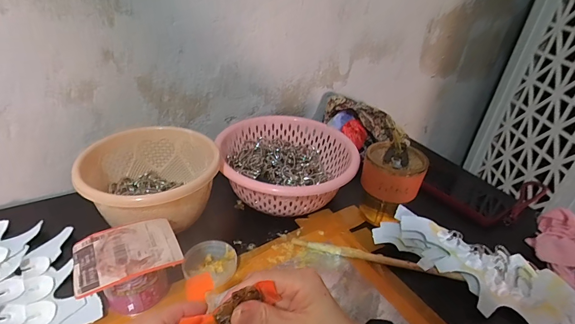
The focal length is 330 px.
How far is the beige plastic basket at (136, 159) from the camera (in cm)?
45.5
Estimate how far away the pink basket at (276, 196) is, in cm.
54.3
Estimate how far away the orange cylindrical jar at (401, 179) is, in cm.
47.3
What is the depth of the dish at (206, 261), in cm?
40.8
